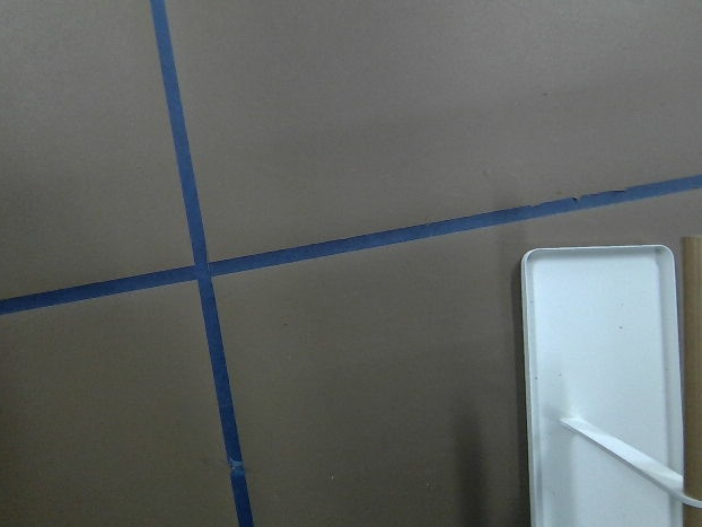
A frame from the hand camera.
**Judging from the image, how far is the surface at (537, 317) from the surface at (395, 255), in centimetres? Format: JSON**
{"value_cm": 11}

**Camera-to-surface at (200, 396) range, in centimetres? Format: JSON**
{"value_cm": 36}

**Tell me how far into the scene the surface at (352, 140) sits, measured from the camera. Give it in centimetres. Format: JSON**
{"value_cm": 37}

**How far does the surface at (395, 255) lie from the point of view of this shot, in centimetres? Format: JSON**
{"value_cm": 37}

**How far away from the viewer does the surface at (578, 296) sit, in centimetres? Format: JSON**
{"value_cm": 37}

